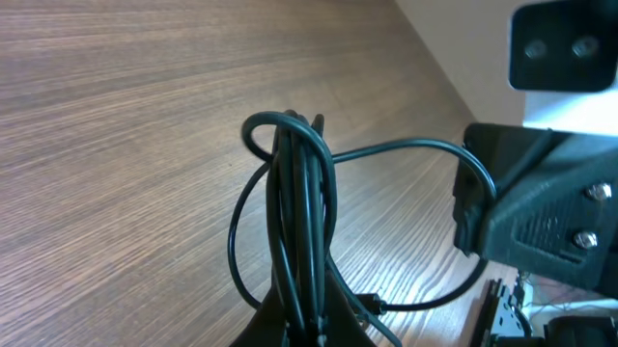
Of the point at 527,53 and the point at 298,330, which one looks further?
the point at 527,53

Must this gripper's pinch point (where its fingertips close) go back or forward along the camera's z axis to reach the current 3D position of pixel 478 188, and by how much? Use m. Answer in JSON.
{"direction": "forward", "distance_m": 0.025}

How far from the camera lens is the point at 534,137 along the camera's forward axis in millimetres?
139

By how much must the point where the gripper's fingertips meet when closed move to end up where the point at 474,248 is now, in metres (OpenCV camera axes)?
(0.059, -0.008, 0.015)

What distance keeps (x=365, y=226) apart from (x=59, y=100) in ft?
1.161

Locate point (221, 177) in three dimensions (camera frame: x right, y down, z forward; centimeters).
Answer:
(-9.2, 0.4, 32.6)

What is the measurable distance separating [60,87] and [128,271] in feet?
0.567

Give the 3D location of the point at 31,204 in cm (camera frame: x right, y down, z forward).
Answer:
(-20.5, 2.2, 22.8)

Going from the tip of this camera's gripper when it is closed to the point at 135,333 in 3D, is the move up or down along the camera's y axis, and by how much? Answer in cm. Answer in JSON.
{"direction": "down", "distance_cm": 8.6}

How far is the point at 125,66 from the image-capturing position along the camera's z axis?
31.4 cm

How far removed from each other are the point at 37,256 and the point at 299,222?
0.243m

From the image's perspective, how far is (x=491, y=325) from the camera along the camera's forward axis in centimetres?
45.6

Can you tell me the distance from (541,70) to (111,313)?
1.019 ft

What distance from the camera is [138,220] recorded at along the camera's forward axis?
265 millimetres

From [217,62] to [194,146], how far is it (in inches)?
5.05

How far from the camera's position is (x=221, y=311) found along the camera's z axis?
27.4cm

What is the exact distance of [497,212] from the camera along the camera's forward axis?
111 millimetres

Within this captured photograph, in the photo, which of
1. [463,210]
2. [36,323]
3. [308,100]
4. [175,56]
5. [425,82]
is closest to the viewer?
[463,210]

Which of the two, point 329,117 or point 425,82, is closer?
point 329,117

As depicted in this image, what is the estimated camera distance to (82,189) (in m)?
0.250

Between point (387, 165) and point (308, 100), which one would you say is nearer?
point (308, 100)

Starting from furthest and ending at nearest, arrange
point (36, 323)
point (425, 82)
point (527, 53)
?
1. point (425, 82)
2. point (36, 323)
3. point (527, 53)

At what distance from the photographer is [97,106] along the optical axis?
0.926 ft

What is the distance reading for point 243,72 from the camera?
1.329 feet

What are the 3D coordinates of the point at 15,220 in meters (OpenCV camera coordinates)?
(-0.208, 0.033, 0.220)

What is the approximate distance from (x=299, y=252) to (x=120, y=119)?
28.8 cm

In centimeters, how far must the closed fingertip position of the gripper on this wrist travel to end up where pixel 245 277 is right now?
22.2
